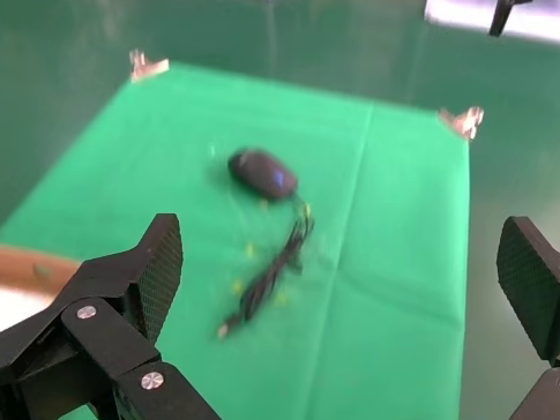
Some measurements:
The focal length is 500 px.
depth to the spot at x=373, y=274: 59 centimeters
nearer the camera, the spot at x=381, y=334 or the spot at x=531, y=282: the spot at x=531, y=282
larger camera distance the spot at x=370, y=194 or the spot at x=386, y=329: the spot at x=370, y=194
